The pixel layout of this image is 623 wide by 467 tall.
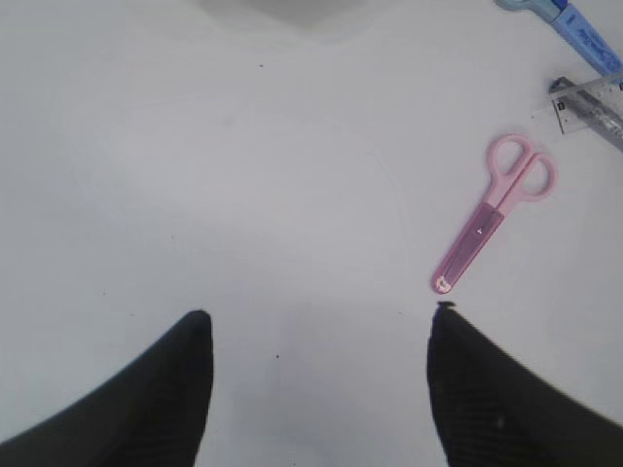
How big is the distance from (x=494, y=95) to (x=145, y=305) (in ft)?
0.88

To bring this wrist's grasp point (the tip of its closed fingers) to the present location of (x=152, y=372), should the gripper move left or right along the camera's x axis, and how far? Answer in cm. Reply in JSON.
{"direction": "left", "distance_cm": 3.1}

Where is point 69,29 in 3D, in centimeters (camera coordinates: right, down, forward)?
(-14.7, -11.4, 29.4)

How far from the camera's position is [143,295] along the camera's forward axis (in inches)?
11.73

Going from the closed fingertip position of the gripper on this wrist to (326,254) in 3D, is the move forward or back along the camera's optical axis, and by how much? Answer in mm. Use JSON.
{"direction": "forward", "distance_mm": 193}

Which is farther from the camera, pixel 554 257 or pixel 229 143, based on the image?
pixel 554 257

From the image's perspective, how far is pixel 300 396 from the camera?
1.018 ft

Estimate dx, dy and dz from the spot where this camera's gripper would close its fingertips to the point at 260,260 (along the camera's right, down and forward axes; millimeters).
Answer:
(-35, -4, 188)

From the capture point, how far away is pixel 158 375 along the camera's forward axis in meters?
0.09

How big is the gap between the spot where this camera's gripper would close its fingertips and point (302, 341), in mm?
197

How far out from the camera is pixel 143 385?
0.274 feet

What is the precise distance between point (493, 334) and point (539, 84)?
6.94 inches

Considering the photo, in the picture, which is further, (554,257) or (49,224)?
(554,257)

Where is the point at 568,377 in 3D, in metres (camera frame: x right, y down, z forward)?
(0.179, 0.112, 0.337)

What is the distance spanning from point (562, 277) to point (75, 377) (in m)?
0.33

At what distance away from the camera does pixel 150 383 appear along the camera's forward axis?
0.08m

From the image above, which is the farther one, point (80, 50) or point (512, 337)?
point (512, 337)

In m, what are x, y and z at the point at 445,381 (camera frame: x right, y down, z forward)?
(0.029, 0.036, 0.106)

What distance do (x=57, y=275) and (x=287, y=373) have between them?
153 mm

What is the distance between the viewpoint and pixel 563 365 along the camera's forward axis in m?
0.34

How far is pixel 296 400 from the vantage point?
31.0 cm

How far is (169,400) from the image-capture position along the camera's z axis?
90mm

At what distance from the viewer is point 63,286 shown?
292mm

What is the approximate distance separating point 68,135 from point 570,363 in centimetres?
36.4

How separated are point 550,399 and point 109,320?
27.3cm
